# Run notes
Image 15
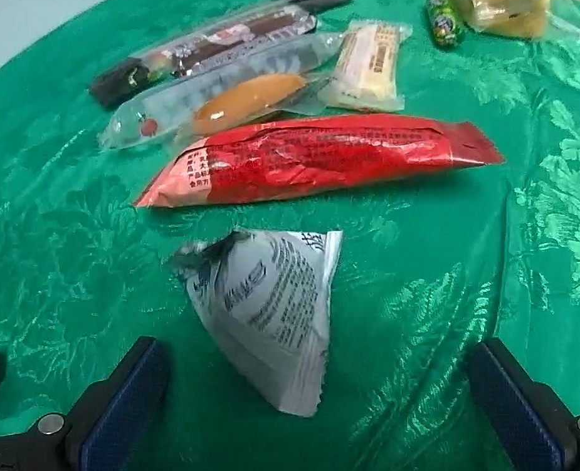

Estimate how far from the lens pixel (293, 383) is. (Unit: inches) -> About 4.1 inches from the camera.
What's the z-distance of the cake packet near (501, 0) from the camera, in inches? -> Approximately 8.6 inches.
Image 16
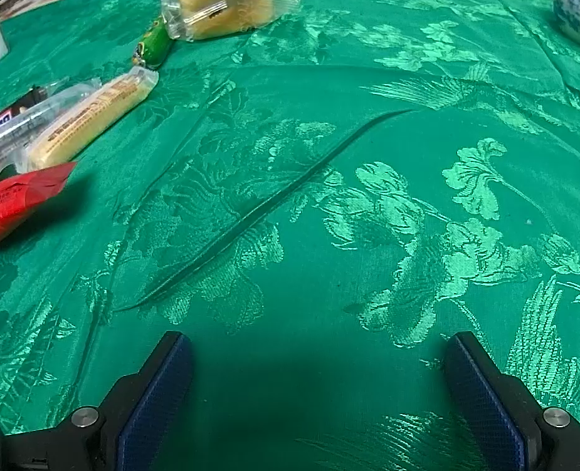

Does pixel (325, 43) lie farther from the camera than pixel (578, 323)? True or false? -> true
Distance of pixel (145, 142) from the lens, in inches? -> The depth is 7.6 inches.
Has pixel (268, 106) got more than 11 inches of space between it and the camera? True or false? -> false
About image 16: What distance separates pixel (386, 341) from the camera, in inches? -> Pixel (386, 341) sits about 4.7 inches away.
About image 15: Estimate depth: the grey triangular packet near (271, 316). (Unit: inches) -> The depth is 3.7 inches.
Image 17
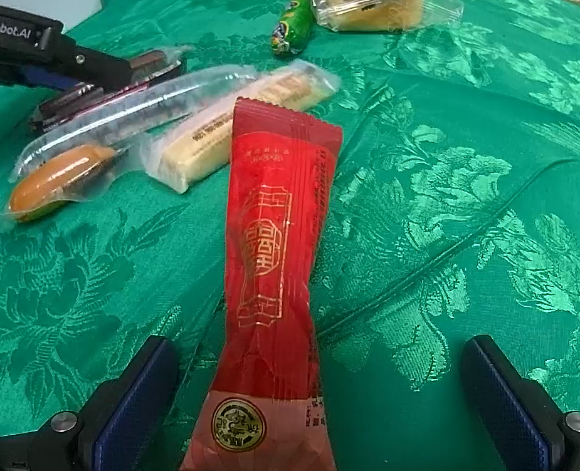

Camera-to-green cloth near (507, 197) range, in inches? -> It's about 5.8 inches away.
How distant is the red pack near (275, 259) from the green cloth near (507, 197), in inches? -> Roughly 4.2 inches.
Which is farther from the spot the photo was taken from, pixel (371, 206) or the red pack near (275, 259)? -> Pixel (371, 206).
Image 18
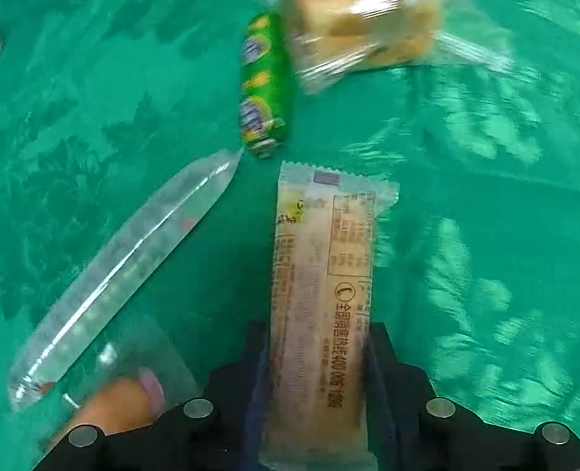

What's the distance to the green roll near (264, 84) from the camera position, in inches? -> The camera is 6.3 inches from the green roll near (264, 84).
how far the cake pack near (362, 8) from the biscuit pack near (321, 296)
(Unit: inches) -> Around 4.9 inches.
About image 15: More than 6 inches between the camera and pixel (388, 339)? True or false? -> false
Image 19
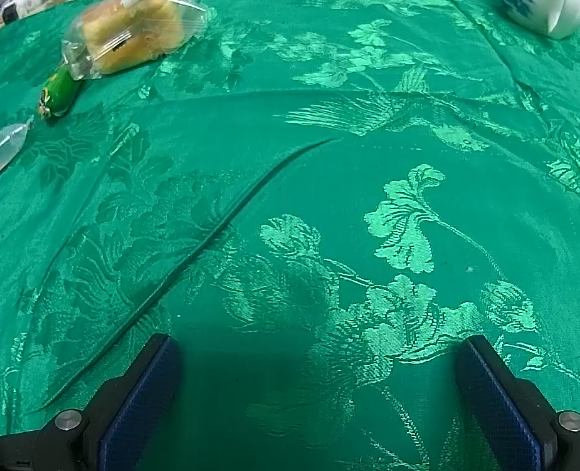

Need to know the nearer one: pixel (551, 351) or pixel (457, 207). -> That would be pixel (551, 351).
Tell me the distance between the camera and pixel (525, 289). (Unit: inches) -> It's 4.8 inches away.
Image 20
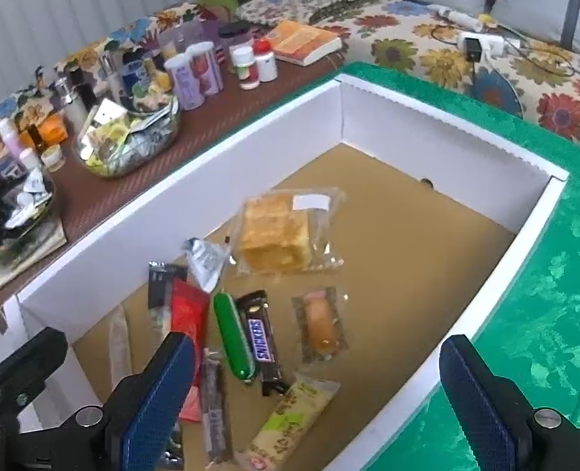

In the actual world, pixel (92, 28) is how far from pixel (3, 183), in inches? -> Roughly 86.1 inches in a straight line.
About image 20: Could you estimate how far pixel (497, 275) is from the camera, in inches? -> Maybe 10.0 inches.
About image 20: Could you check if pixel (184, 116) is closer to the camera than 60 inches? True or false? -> true
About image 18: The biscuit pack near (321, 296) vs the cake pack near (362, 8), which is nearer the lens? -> I'd say the biscuit pack.
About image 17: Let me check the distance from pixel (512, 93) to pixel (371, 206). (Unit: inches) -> Roughly 5.4 inches.
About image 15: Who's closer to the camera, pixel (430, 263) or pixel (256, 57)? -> Pixel (430, 263) is closer to the camera.
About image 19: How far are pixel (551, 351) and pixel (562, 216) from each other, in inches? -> About 2.6 inches.
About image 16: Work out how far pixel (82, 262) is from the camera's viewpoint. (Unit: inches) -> Roughly 5.8 inches.
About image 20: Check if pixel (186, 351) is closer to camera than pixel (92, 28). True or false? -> true
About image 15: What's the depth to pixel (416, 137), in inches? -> 5.0 inches or so.
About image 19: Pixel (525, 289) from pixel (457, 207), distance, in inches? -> Best guess: 1.8 inches.
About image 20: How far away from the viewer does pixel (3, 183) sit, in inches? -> Pixel (3, 183) sits about 25.3 inches away.
